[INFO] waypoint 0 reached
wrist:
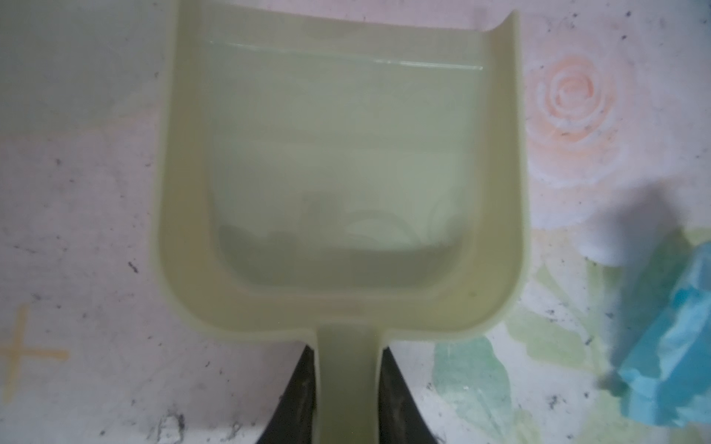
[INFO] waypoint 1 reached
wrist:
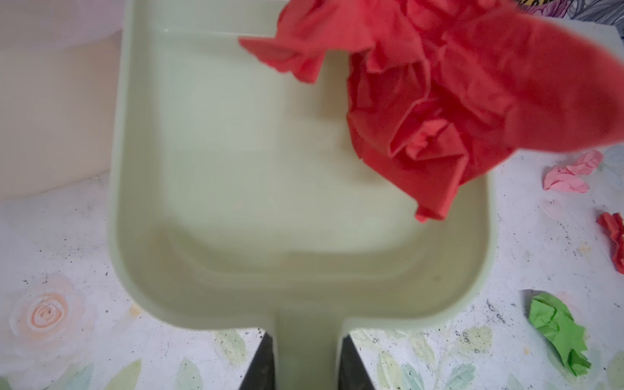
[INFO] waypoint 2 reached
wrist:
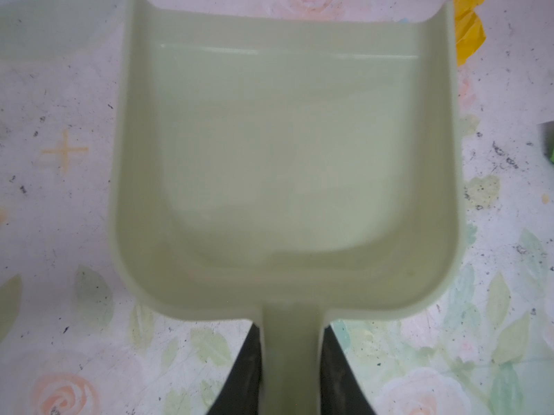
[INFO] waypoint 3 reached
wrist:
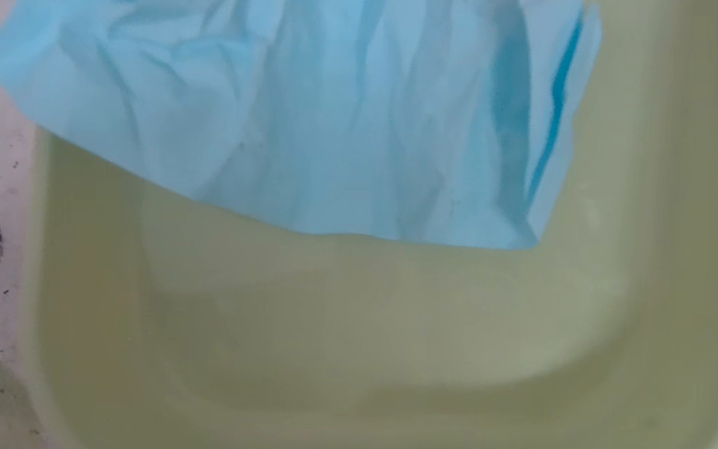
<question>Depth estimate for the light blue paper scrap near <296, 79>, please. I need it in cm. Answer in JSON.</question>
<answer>{"estimate_cm": 9.0}</answer>
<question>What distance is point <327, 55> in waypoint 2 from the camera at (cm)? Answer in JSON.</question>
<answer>{"estimate_cm": 10.3}</answer>
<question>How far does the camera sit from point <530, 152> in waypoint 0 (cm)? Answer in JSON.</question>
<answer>{"estimate_cm": 11.3}</answer>
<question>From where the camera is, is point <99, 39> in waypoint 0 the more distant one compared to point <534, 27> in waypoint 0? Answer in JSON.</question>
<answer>{"estimate": false}</answer>
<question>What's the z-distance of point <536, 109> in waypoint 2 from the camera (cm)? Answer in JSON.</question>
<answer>{"estimate_cm": 20.5}</answer>
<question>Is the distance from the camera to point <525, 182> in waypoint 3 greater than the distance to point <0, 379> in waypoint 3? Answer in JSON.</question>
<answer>{"estimate": false}</answer>
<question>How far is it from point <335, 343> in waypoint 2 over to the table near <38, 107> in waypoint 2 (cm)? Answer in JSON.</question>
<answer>{"estimate_cm": 26.3}</answer>
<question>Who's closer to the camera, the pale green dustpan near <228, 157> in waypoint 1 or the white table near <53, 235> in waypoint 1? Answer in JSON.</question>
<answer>{"estimate": "pale green dustpan"}</answer>
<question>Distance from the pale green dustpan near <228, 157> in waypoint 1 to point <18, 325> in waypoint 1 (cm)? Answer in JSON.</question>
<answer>{"estimate_cm": 32.2}</answer>
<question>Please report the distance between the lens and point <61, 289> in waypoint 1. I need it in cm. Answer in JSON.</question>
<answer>{"estimate_cm": 25.2}</answer>
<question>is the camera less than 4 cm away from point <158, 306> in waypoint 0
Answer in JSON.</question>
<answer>{"estimate": false}</answer>
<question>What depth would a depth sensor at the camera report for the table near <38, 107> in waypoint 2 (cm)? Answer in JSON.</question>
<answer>{"estimate_cm": 19.3}</answer>
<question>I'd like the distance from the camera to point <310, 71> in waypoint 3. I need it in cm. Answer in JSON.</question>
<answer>{"estimate_cm": 9.1}</answer>
